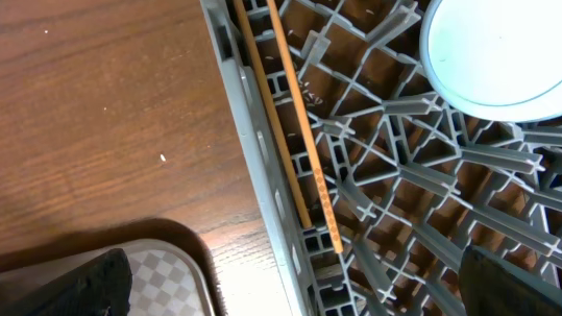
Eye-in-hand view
(1) How far into the scene is the spot at pixel x=509, y=131, counting from the camera? Round it.
Solution: 27 centimetres.
(2) How far into the scene is the spot at pixel x=121, y=116, counting from the camera? Round it.
Solution: 29 centimetres.
(3) How far into the scene is the spot at pixel x=244, y=49, counting from the camera? Round it.
Solution: 25 centimetres.
(4) How far into the scene is the spot at pixel x=254, y=221, counting from the camera? Round it.
Solution: 30 centimetres.
(5) How far into the scene is the spot at pixel x=104, y=55, counting from the camera? Round it.
Solution: 28 centimetres.
(6) How far into the scene is the spot at pixel x=227, y=256, counting from the camera? Round it.
Solution: 30 centimetres.
(7) Range to the spot at pixel x=47, y=213? Round it.
Solution: 30 centimetres.
(8) The spot at pixel x=244, y=49 from the spot at pixel x=254, y=221, distance? Round it.
Solution: 15 centimetres.
